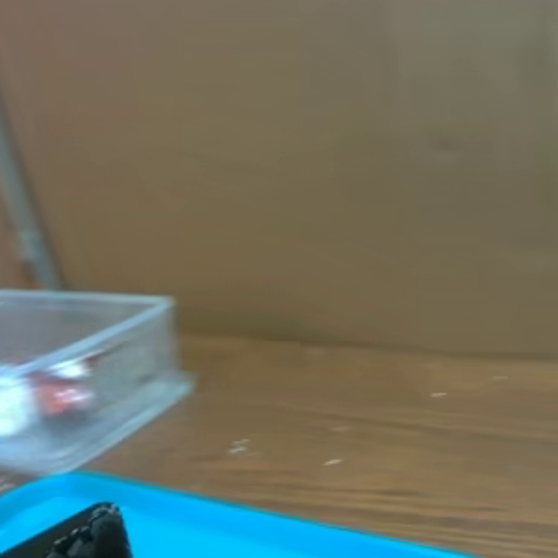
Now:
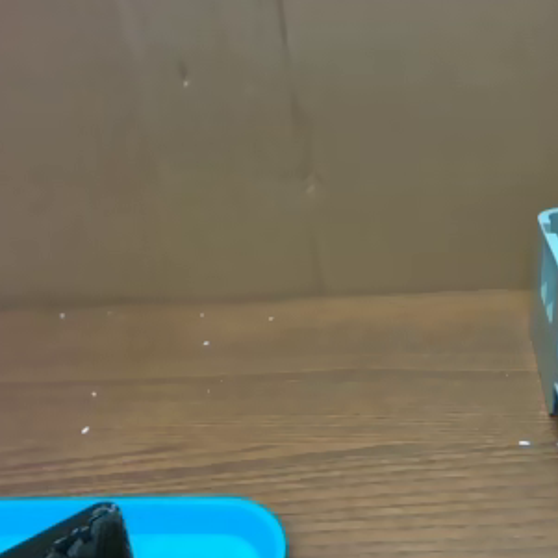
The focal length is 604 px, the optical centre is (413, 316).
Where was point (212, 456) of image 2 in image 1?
[443, 509]
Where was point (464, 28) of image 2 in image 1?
out of view
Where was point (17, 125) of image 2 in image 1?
[304, 188]
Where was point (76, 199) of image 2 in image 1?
[340, 252]
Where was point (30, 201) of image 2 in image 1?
[304, 251]
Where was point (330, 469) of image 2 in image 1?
out of view
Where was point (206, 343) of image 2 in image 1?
[438, 395]
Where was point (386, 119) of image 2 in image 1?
out of view
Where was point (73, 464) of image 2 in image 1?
[322, 492]
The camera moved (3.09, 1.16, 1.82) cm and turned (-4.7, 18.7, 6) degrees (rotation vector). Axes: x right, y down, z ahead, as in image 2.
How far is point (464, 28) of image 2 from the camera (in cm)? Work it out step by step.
Match in image 1: out of view, so can't triangulate
Estimated depth ≈ 52.6 cm
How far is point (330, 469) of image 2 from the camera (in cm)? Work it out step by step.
Match in image 1: out of view, so can't triangulate
Estimated depth ≈ 39.5 cm
